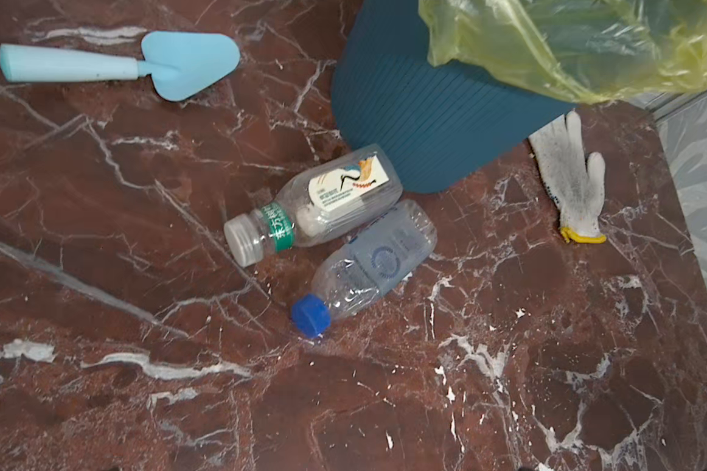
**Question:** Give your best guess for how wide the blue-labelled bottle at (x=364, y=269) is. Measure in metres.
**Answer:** around 0.053 m

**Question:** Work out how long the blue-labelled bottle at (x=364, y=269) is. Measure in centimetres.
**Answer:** around 16.1 cm

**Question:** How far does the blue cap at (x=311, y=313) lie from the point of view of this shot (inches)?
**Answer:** around 13.2 in

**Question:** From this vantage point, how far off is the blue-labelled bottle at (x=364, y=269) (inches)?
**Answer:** around 13.9 in

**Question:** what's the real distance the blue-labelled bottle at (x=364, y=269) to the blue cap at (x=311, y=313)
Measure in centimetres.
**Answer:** around 5.8 cm

